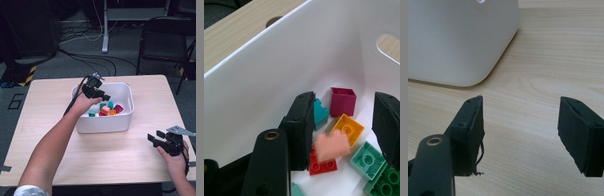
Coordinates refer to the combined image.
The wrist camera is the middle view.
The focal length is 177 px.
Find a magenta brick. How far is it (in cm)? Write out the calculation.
Position in the image: (343, 101)
Opposite edges: (330, 101), (355, 104)
Size in pixels = sqrt((355 - 330)**2 + (104 - 101)**2) = 25 px
Real size ~ 3.2 cm
Distance = focal length * real size / size in pixels = 177 * 3.2 / 25 = 22.7 cm
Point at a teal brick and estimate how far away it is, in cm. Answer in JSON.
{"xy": [320, 113], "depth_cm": 21.3}
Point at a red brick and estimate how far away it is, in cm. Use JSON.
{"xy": [322, 159], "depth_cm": 16.2}
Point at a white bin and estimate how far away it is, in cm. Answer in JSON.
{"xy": [259, 77], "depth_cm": 13.7}
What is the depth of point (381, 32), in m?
0.172
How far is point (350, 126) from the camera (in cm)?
21.9
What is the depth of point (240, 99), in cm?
13.3
